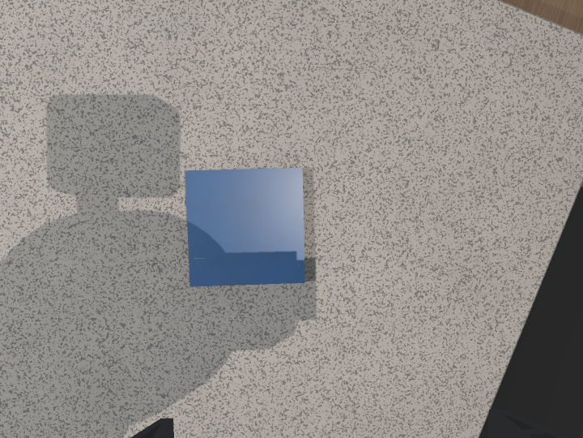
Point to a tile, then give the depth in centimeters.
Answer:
[245, 226], 30.8 centimeters

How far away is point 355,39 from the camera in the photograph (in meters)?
0.31

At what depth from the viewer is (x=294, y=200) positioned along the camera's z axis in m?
0.31

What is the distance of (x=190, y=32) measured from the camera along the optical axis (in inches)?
12.01

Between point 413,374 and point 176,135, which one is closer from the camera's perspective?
point 176,135

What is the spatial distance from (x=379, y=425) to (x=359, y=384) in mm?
33

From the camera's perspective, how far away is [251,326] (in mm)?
323

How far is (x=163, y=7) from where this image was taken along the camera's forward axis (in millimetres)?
303

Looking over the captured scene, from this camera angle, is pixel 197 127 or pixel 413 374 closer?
pixel 197 127

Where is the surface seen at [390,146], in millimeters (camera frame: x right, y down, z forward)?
(66, -48, 317)

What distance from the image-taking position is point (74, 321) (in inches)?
12.47

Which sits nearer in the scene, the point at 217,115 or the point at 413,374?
the point at 217,115

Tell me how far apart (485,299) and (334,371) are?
11.4 centimetres

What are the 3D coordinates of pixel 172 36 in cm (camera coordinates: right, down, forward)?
(-7.6, -11.6, 30.5)

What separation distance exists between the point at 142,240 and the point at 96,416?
12.4 cm

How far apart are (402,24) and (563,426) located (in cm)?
63.4

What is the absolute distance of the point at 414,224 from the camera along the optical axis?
0.32 metres

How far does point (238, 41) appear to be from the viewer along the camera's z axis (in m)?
0.31
